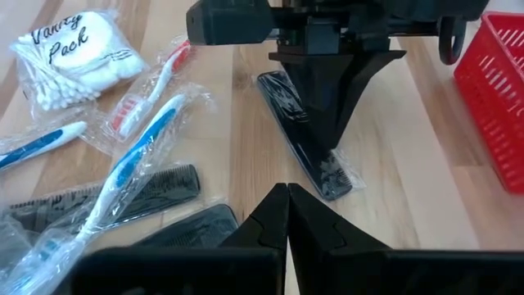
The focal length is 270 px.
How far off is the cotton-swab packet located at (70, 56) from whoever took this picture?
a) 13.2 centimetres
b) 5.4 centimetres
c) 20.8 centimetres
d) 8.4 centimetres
c)
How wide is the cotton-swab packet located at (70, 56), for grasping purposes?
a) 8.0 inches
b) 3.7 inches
b)
